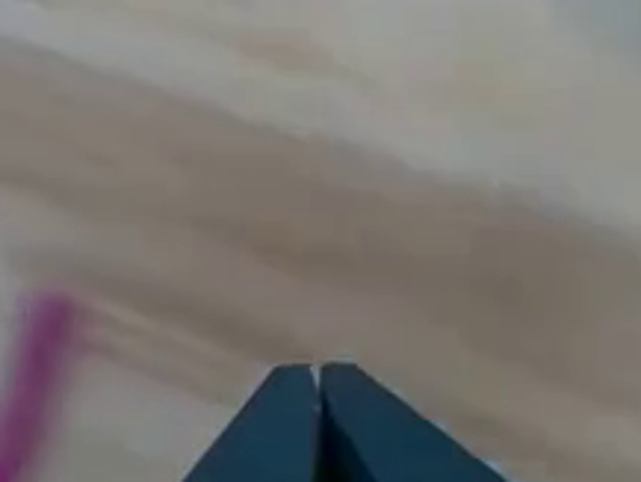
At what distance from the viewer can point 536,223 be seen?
212 mm

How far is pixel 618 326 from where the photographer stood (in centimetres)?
21.3

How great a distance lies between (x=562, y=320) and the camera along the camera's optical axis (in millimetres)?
213

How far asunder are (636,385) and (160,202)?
0.110m

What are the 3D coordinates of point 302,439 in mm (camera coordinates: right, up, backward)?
(-2, -17, -84)

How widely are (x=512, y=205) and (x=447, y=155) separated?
0.69 inches

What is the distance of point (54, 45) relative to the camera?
0.206 m

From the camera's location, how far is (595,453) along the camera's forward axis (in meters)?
0.214

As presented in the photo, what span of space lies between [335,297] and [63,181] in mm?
64

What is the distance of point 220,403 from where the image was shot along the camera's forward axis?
21.0 cm

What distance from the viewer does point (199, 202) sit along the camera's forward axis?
8.21 inches

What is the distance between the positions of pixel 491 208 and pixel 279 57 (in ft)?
0.184

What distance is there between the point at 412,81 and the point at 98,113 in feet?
0.223

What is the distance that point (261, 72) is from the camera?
8.18 inches

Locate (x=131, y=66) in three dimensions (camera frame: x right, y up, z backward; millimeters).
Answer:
(-41, 38, -207)

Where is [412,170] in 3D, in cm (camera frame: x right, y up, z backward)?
(1.9, 1.5, -21.0)

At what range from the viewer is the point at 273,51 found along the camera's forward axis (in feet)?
0.682

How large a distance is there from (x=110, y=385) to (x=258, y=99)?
0.232 feet
